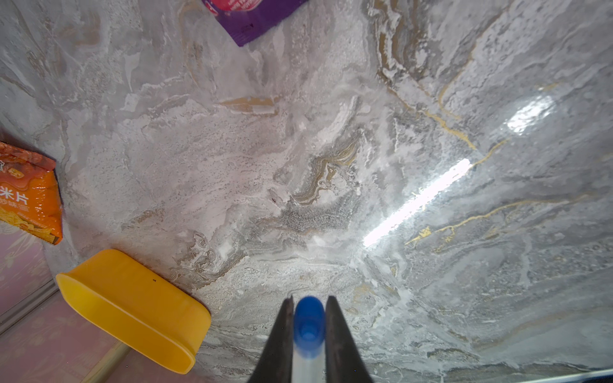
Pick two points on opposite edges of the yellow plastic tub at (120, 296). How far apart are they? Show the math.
Physical size ≈ 21.6 cm
Edges: (76, 267), (199, 347)
Size in the image = √((199 - 76)² + (347 - 267)²) = 147 px
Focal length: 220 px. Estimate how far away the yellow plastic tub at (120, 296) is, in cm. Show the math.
Depth = focal length · physical size / size in the image = 220 · 21.6 / 147 = 32.3 cm
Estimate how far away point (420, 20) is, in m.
0.121
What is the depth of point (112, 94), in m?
0.209
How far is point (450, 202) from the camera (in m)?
0.167
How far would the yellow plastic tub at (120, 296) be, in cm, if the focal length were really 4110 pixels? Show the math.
Depth = focal length · physical size / size in the image = 4110 · 21.6 / 147 = 603.9 cm
